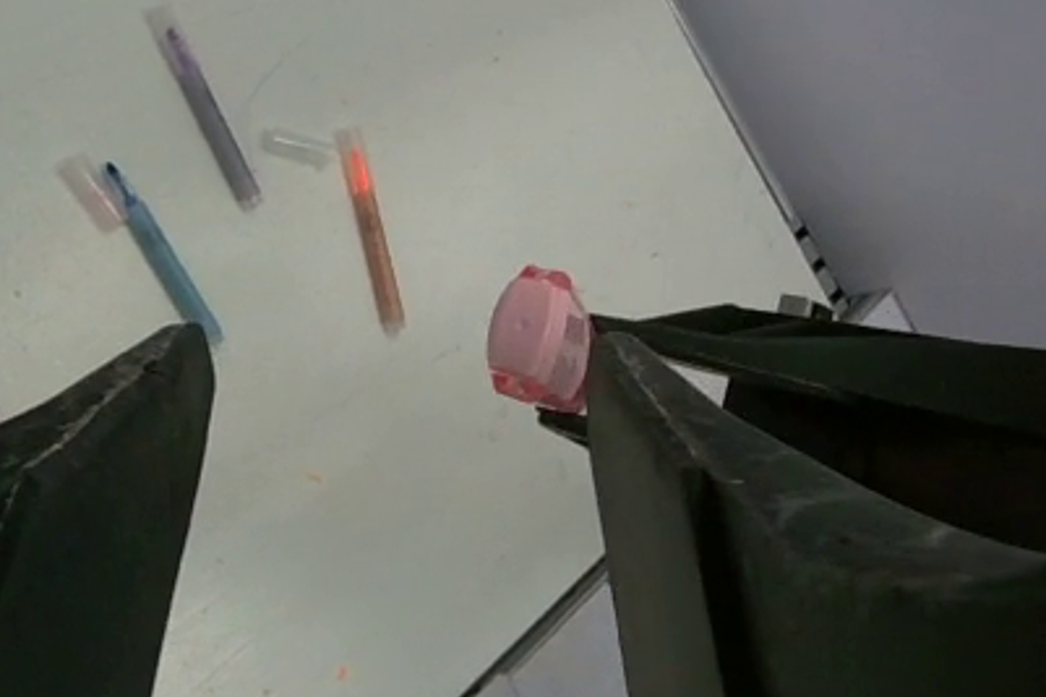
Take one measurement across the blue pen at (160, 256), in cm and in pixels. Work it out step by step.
Physical size: about 10.4 cm
Opposite edges: (105, 167), (214, 342)
Size in the image = sqrt((214 - 105)^2 + (342 - 167)^2) = 206 px
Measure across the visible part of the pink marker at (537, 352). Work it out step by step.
Physical size: about 2.6 cm
Opposite edges: (532, 402), (547, 269)
Size in the image = sqrt((547 - 532)^2 + (402 - 269)^2) = 134 px
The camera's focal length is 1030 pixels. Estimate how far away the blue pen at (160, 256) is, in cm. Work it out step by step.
Distance = focal length * physical size / size in the image = 1030 * 10.4 / 206 = 52.0 cm
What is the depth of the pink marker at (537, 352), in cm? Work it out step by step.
Distance = focal length * physical size / size in the image = 1030 * 2.6 / 134 = 20.0 cm
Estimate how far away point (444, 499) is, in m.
0.570
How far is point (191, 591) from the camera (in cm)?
48.2
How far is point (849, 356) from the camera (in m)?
0.259
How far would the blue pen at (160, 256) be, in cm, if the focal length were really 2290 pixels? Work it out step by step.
Distance = focal length * physical size / size in the image = 2290 * 10.4 / 206 = 115.6 cm
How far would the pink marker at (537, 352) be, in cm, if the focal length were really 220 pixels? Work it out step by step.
Distance = focal length * physical size / size in the image = 220 * 2.6 / 134 = 4.3 cm
